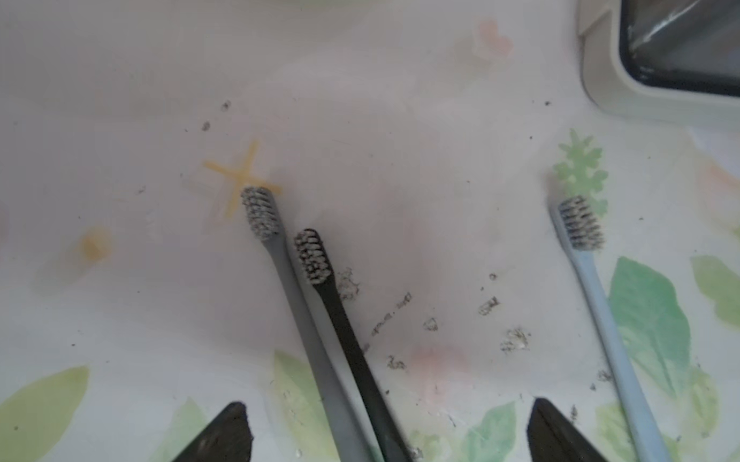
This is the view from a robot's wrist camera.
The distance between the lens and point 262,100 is fifteen centimetres.
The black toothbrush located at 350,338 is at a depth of fourteen centimetres.
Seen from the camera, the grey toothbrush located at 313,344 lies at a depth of fourteen centimetres.
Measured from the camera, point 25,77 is sixteen centimetres away.
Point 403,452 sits fourteen centimetres from the camera.
